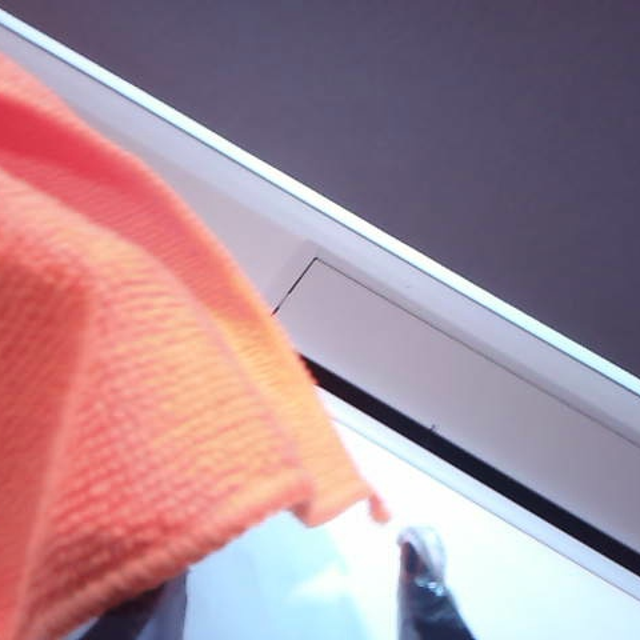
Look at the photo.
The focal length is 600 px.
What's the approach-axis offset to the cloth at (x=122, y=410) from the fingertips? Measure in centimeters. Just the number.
0.6

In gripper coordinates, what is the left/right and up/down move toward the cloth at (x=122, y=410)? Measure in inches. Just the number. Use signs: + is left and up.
+1.0, +0.9

